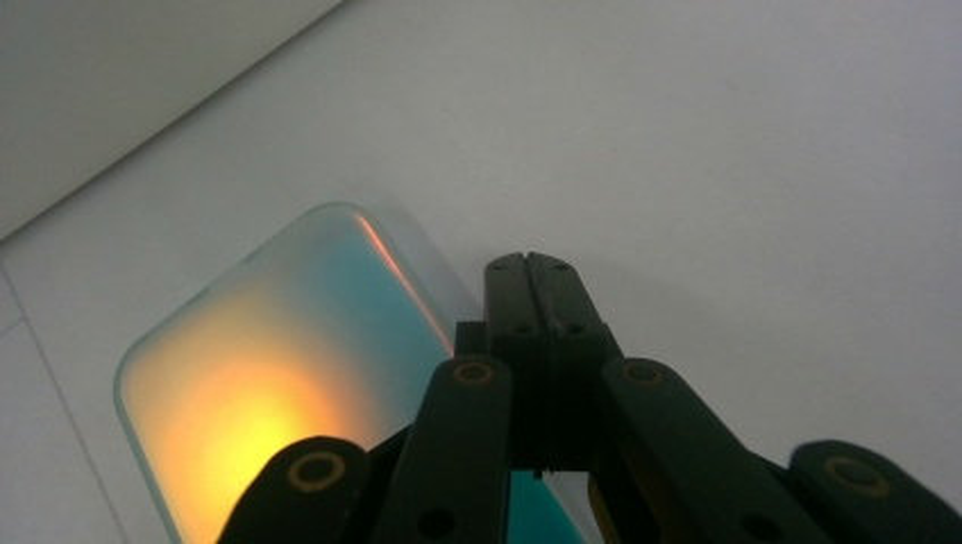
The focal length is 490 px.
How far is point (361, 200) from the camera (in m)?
0.121
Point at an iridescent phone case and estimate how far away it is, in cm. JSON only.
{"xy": [298, 354], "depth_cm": 11.6}
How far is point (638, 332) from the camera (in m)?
0.107
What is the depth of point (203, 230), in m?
0.125
